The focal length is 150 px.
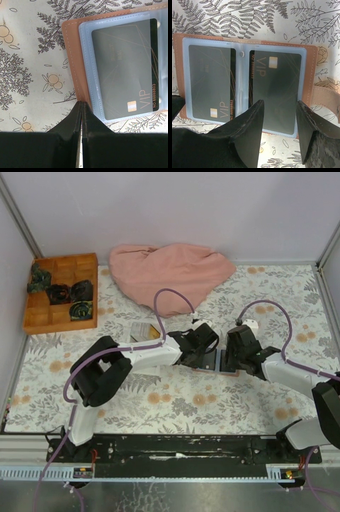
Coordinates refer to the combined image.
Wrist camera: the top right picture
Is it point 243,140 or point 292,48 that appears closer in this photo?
point 243,140

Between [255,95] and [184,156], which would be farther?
[255,95]

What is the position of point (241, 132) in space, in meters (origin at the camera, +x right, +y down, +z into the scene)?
(-0.007, 0.023, 0.073)

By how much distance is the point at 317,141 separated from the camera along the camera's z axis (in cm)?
6.1

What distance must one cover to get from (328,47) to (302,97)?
0.057 m

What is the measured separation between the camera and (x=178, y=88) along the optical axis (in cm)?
20.1

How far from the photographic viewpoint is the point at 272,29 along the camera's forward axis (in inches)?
6.23

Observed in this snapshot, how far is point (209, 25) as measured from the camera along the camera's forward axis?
0.178 m

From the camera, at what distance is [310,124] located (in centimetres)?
8.2

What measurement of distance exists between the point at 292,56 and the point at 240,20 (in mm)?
69

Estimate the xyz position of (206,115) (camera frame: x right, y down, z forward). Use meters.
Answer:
(-0.057, 0.038, 0.190)

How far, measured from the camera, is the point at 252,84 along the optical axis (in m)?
0.163

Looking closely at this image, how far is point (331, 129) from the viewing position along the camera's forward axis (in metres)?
0.073

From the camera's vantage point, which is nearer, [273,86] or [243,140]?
[243,140]

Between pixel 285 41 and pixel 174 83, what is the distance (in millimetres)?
147

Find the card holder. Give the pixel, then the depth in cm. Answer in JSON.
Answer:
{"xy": [311, 70], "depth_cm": 14.7}

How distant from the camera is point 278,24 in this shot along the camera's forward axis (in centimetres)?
15.5

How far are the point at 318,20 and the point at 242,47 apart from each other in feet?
0.265
